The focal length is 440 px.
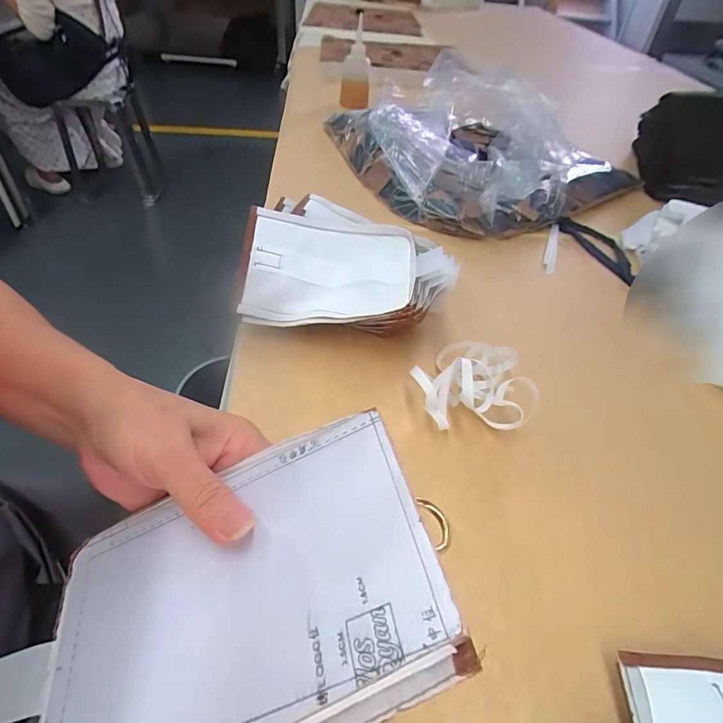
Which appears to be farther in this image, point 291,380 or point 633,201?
point 633,201

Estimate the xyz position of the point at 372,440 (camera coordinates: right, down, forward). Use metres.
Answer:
(0.005, 0.038, 0.210)

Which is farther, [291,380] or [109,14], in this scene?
[109,14]

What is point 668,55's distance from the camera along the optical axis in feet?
5.862

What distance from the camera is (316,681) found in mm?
157

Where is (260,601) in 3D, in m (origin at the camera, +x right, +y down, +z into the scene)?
(-0.042, 0.100, 0.183)

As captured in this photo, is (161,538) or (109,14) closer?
(161,538)

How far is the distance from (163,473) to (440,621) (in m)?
0.138

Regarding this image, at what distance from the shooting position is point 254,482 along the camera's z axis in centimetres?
22.3

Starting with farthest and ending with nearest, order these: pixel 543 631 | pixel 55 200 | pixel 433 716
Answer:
pixel 55 200, pixel 543 631, pixel 433 716

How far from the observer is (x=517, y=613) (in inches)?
11.55

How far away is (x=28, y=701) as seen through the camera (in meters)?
0.194

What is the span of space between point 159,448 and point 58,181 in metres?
2.355

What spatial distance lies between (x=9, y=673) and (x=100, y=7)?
6.973 ft

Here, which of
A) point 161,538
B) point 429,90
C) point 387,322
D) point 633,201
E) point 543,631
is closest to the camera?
point 161,538

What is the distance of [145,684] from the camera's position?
0.597 ft

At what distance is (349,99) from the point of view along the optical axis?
950mm

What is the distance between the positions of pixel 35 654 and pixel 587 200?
0.805 metres

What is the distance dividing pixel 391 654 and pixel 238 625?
0.067 meters

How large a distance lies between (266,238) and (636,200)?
669 millimetres

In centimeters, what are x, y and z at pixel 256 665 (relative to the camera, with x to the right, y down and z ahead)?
(-4.0, 11.6, 16.8)

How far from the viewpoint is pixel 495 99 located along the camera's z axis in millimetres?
794

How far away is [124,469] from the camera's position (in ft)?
0.726
